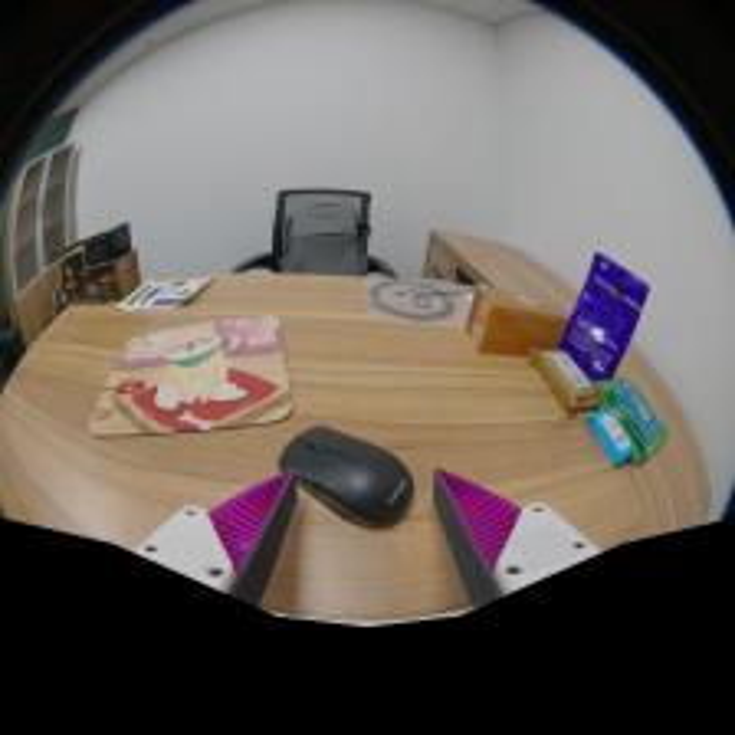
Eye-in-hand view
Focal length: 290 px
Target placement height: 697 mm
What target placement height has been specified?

The specified target placement height is 697 mm.

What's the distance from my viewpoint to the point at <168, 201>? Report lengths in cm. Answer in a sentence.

The point at <168, 201> lies at roughly 127.0 cm from the camera.

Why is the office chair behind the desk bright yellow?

The office chair is not bright yellow; it is dark grey or black.

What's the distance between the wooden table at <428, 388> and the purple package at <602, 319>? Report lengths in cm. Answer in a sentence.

The Euclidean distance from the wooden table at <428, 388> to the purple package at <602, 319> measures 32.0 cm.

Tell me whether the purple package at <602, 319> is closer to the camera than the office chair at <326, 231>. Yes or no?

Yes

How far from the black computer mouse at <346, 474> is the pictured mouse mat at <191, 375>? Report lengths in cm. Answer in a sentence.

The real-world distance between the pictured mouse mat at <191, 375> and the black computer mouse at <346, 474> is approximately 22.6 cm.

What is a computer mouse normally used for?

It is normally used to move a pointer and select items on a computer screen.

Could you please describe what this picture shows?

The picture shows a gripper with magenta and dark fingers above a wooden desk holding a computer mouse, an illustrated mat and several packages, with an office chair behind it.

